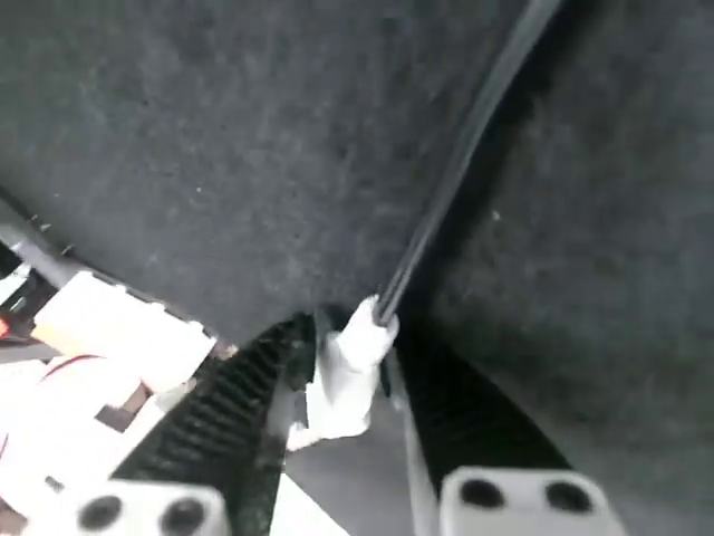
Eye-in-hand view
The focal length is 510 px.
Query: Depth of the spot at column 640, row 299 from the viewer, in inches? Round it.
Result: 3 in or so.
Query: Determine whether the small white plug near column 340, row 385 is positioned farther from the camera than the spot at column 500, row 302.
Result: yes
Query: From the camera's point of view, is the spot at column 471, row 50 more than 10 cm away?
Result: no
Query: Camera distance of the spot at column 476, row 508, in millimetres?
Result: I'd say 76 mm.
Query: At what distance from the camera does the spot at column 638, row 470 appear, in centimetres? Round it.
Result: Somewhere near 11 cm.
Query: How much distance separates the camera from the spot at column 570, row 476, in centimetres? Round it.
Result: It's about 8 cm away.
